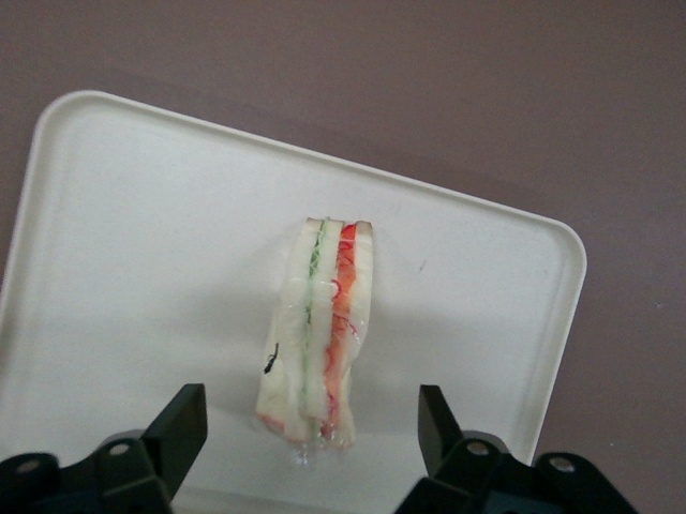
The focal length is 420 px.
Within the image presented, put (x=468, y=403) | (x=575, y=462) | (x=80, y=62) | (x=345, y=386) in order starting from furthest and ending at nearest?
(x=468, y=403) > (x=80, y=62) > (x=345, y=386) > (x=575, y=462)

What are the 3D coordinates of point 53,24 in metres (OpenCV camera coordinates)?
(-0.182, -0.148, 0.258)

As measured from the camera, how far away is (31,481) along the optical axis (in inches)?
3.76

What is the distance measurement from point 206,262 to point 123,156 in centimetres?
8.6

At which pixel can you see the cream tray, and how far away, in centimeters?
(139,245), 27.3 centimeters

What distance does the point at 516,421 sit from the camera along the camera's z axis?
1.046 feet

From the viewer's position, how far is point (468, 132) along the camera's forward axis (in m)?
0.30

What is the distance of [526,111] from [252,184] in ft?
0.67

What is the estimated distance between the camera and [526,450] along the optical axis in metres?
0.32

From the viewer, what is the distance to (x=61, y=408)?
0.28 meters

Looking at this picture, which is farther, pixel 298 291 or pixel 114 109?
pixel 114 109

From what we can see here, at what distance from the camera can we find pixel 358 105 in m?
0.28

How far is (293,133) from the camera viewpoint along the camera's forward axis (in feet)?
0.92

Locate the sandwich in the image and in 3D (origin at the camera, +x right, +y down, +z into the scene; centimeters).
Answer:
(321,332), at (-1.3, 3.6, 21.2)

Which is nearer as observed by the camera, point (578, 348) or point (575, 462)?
point (575, 462)

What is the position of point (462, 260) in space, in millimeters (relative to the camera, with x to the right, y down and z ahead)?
(85, -1, 303)

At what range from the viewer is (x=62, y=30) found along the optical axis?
258 millimetres

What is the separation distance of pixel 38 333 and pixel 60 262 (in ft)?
0.16

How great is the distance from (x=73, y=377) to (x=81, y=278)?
0.07 meters
